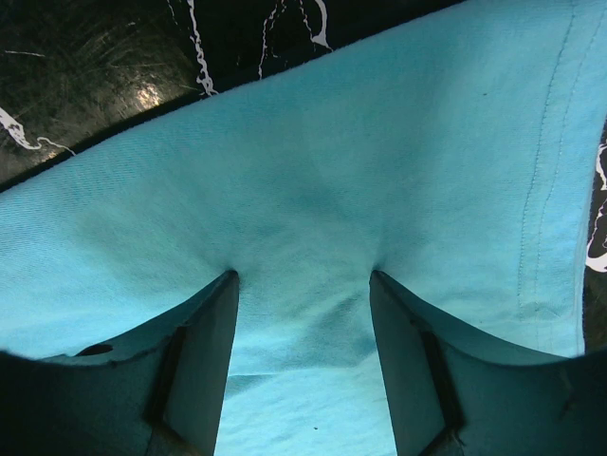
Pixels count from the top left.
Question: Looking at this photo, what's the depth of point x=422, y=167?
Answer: 12.0 cm.

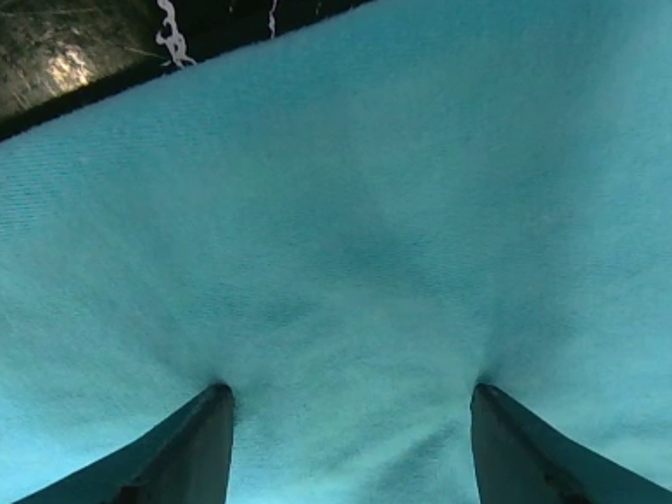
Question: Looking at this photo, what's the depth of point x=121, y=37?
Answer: 10.4 cm.

